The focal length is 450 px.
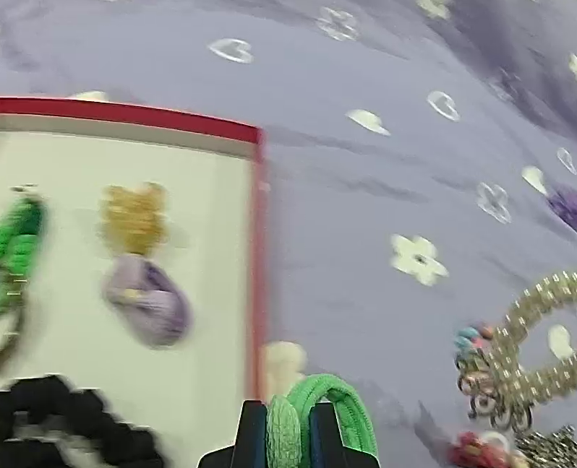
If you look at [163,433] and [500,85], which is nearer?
[163,433]

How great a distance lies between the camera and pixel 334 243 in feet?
0.978

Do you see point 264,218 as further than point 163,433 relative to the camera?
Yes

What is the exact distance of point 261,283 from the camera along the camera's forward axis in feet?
0.748

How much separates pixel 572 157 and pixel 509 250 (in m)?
0.344

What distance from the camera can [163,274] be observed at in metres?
0.237

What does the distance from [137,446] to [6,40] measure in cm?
36.5

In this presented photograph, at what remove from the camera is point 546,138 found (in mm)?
561

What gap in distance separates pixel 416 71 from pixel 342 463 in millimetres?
493

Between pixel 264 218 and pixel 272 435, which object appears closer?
pixel 272 435

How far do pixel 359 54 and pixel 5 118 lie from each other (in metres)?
0.356

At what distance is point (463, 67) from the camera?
0.523 metres

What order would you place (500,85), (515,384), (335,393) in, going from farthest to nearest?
(500,85) → (515,384) → (335,393)

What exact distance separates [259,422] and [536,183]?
0.505 m

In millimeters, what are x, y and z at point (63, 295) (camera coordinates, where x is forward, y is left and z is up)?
(216, 120, -30)

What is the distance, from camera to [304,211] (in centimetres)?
31.1

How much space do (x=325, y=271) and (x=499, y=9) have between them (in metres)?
0.461

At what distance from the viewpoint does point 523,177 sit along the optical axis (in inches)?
19.03

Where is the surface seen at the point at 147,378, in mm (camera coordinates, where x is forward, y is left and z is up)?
(198, 68, -68)

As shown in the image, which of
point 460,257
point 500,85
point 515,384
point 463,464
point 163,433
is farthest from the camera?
point 500,85

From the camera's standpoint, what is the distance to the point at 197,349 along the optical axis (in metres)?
0.217

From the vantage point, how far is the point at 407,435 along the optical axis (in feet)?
0.699

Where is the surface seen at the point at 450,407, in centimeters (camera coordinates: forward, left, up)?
(23.4, -9.6, -9.9)
